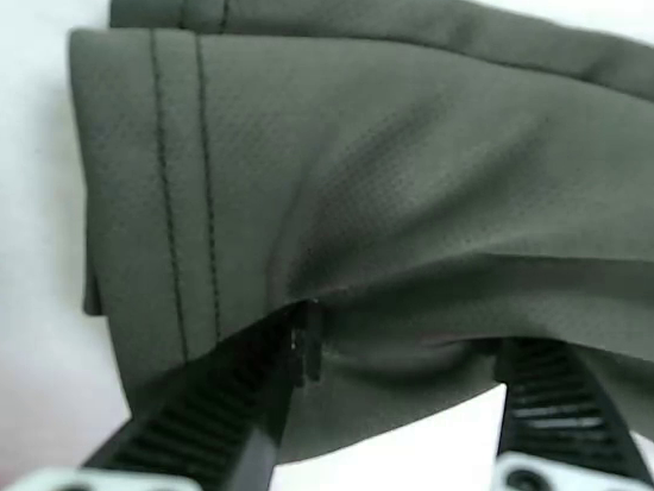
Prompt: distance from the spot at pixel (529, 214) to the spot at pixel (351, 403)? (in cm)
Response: Approximately 5.9cm.

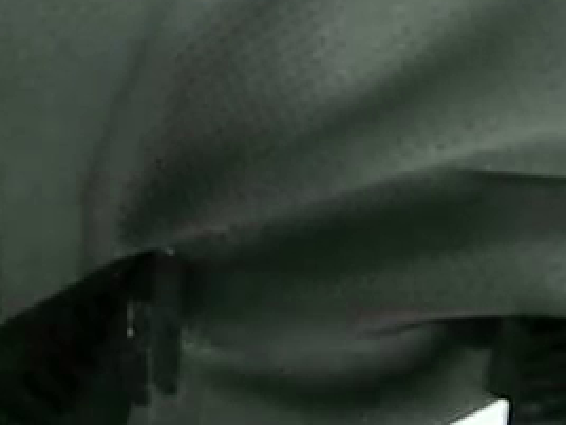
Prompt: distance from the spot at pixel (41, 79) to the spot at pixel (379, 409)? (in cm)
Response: Approximately 6.1cm.

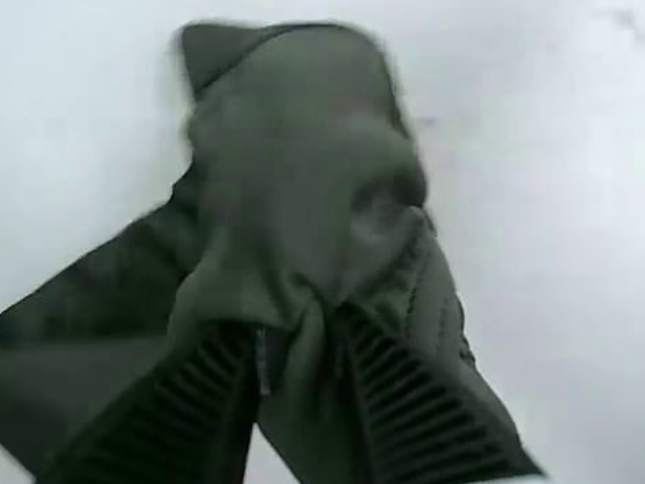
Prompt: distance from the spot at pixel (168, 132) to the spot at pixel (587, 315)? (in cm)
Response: Approximately 20.7cm.

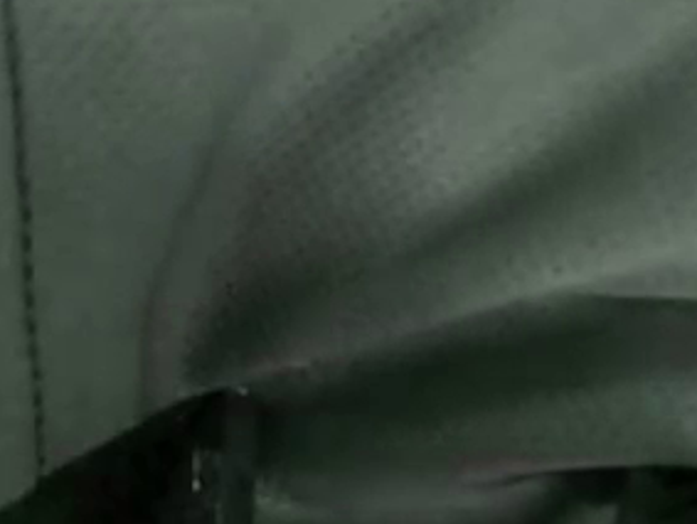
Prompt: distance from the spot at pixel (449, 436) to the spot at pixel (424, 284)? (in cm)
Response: Approximately 2.0cm.

